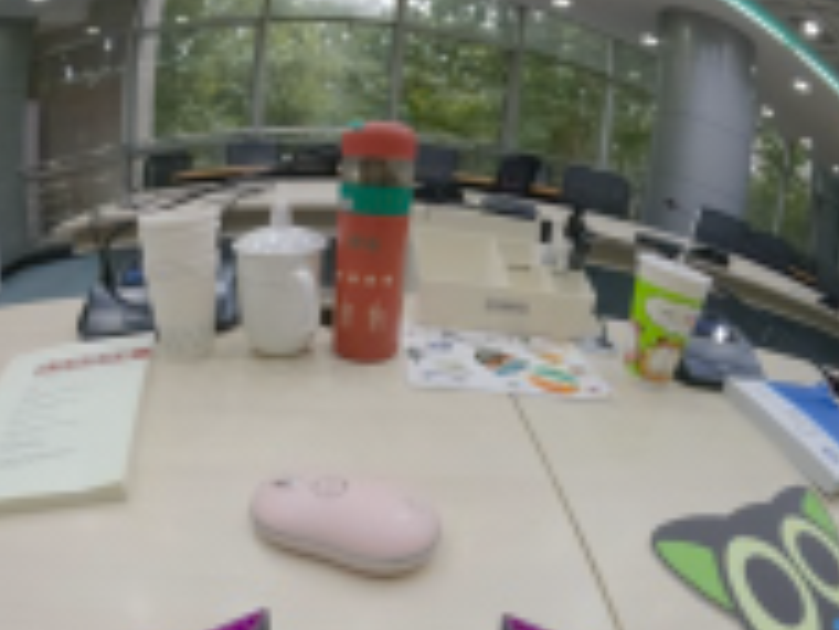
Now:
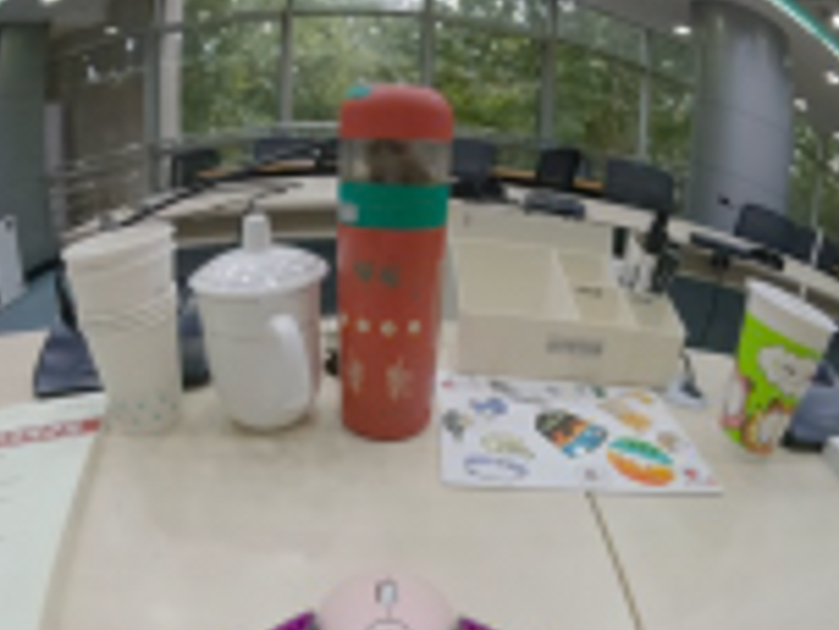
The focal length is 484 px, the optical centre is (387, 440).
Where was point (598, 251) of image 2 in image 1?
[529, 239]
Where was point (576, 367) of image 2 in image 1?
[508, 321]
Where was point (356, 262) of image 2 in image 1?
[350, 236]
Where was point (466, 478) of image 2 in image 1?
[424, 382]
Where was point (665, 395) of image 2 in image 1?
[580, 344]
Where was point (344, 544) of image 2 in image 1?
[342, 415]
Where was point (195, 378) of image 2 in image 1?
[225, 323]
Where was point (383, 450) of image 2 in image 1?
[364, 368]
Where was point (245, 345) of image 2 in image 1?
[272, 290]
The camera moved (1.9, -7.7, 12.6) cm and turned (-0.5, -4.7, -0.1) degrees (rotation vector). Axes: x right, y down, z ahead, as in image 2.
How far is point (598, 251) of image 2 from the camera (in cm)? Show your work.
Same point in image 1: (529, 239)
Lens distortion: too large to triangulate
Depth by eye ~ 42.4 cm
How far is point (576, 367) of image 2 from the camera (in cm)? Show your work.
Same point in image 1: (508, 321)
Lens distortion: too large to triangulate
Depth by eye ~ 39.5 cm
